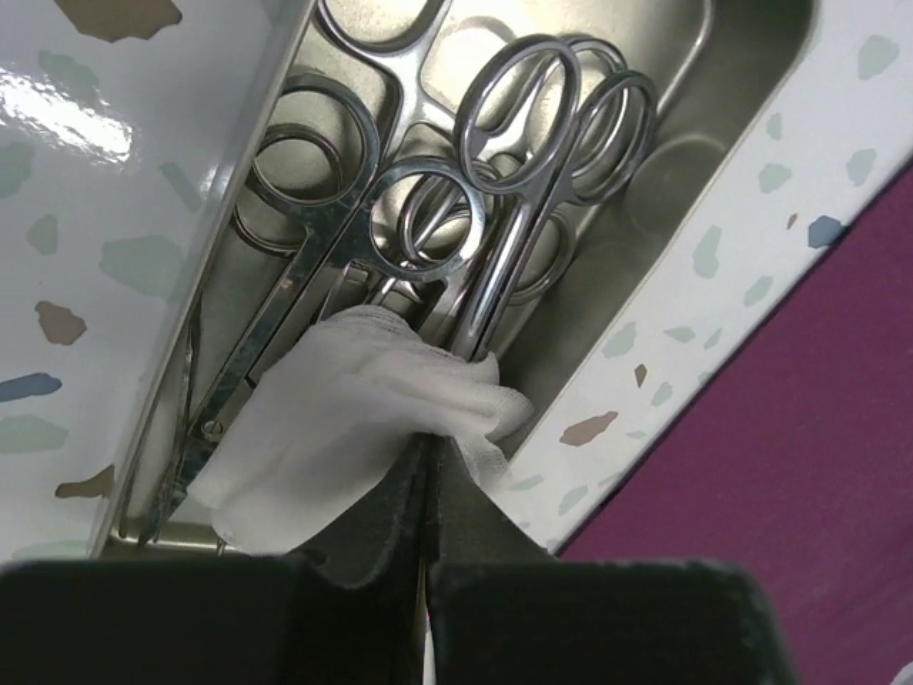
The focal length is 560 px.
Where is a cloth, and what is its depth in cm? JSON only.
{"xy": [328, 420], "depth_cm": 13.1}
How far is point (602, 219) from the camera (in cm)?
14.6
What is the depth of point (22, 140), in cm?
9.9
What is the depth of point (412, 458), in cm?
11.9
